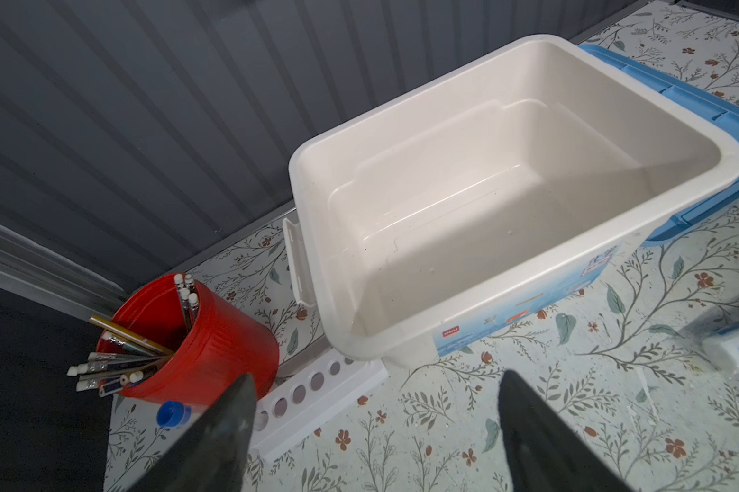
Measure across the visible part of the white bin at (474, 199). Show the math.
Physical span: about 35.2 cm
Edges: (293, 287), (676, 104)
Span in pixels = sqrt((676 - 293)^2 + (287 - 104)^2) = 424 px
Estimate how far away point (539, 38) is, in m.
0.359
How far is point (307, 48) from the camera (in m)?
0.446
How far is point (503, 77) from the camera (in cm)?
37.9
